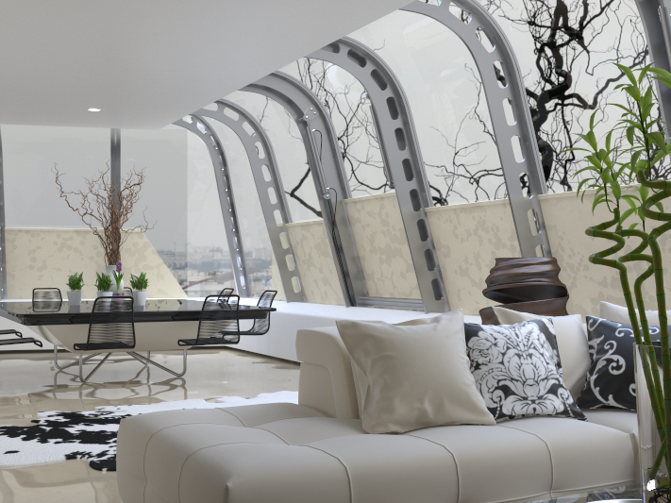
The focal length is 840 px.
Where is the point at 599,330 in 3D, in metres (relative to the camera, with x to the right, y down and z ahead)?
(1.29, 0.39, 4.11)

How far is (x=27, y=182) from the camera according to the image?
11417 millimetres

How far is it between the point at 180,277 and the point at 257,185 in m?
2.49

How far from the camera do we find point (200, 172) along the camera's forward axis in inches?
471

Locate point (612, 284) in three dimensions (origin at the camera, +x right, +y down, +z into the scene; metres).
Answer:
(2.05, 0.25, 6.25)

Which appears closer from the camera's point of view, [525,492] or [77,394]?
[525,492]

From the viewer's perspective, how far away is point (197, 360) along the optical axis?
10.5 metres

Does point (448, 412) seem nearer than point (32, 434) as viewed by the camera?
Yes

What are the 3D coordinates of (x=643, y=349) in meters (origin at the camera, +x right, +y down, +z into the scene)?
(0.82, 0.26, 2.26)

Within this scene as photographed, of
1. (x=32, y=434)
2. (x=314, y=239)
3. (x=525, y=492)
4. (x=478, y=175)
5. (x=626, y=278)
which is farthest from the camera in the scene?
(x=314, y=239)

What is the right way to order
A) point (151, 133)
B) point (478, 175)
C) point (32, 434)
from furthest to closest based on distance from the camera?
point (151, 133), point (478, 175), point (32, 434)

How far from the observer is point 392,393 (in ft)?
11.4

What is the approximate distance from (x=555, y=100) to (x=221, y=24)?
2527 mm

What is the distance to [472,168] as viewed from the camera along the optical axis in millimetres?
7353

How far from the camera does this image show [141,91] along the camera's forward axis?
27.0 ft

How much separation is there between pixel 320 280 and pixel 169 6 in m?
5.21

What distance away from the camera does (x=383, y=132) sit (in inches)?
309

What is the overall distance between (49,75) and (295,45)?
247cm

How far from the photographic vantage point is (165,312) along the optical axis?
780cm

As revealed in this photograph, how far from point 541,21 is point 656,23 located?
111cm

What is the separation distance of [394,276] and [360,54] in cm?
238

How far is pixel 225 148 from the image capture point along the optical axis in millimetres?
11771

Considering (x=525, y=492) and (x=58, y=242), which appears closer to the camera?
(x=525, y=492)
